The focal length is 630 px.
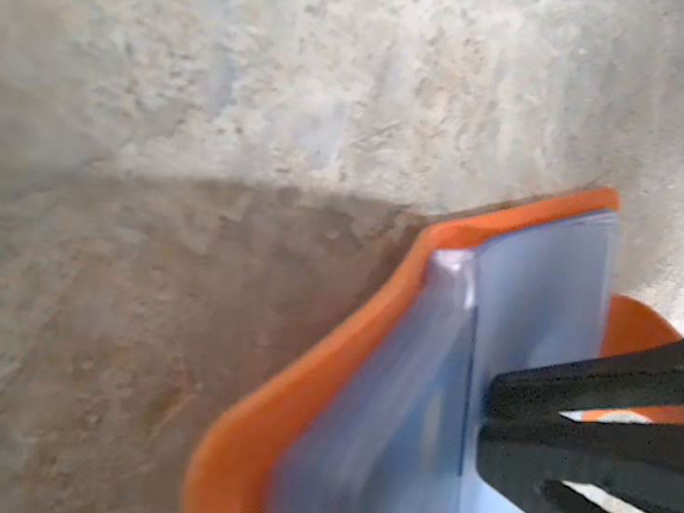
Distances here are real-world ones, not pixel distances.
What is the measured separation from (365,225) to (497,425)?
0.177 feet

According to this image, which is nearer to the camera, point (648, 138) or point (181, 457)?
point (181, 457)

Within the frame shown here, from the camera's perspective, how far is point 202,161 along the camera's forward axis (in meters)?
0.10

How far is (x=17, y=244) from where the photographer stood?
0.08 metres

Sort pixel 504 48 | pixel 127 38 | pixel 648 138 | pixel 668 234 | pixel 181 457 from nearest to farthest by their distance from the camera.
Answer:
pixel 127 38
pixel 181 457
pixel 504 48
pixel 648 138
pixel 668 234

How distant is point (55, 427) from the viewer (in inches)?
3.64

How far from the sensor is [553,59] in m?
0.14

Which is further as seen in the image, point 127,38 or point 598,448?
point 598,448

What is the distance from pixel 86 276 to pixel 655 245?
17.2 cm

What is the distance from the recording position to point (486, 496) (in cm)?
15.6

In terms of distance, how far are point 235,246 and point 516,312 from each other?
0.07 metres

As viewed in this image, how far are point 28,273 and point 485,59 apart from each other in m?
0.09

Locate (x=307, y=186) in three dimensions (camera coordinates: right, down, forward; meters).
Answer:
(-0.006, -0.011, 0.107)

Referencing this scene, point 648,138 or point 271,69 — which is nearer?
point 271,69

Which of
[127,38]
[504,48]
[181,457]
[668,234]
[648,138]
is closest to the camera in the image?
[127,38]

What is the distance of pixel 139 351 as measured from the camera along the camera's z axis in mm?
97

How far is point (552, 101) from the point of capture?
141 mm

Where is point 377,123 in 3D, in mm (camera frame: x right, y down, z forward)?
(6, -22, 112)

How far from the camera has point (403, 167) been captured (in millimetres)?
119

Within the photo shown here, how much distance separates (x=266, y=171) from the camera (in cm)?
10.2

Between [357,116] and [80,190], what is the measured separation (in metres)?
0.05

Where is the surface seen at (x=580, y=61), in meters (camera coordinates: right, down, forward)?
(0.056, -0.042, 0.143)

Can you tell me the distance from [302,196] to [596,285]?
10.0 cm
